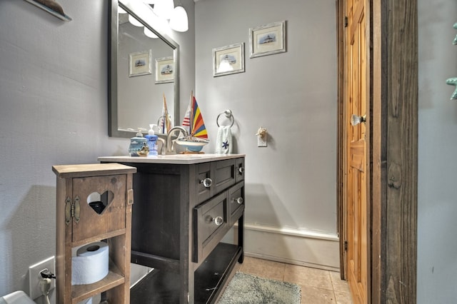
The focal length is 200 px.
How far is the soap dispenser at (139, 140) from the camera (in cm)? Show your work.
Edges: (138, 128), (138, 156)
Actual size ≈ 14.7 cm
Size in the image = 156 − 128 = 28 px
Depth = focal length × actual size / size in the image = 200 × 14.7 / 28 = 105.0 cm
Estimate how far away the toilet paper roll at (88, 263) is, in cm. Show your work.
Edges: (91, 243), (91, 284)
Actual size ≈ 14.6 cm
Size in the image = 284 − 243 = 41 px
Depth = focal length × actual size / size in the image = 200 × 14.6 / 41 = 71.2 cm
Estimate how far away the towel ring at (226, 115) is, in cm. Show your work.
Edges: (216, 119), (234, 119)
Actual size ≈ 17.6 cm
Size in the image = 234 − 216 = 18 px
Depth = focal length × actual size / size in the image = 200 × 17.6 / 18 = 195.6 cm
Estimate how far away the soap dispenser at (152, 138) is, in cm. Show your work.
Edges: (151, 124), (151, 156)
Actual size ≈ 18.6 cm
Size in the image = 156 − 124 = 32 px
Depth = focal length × actual size / size in the image = 200 × 18.6 / 32 = 116.3 cm
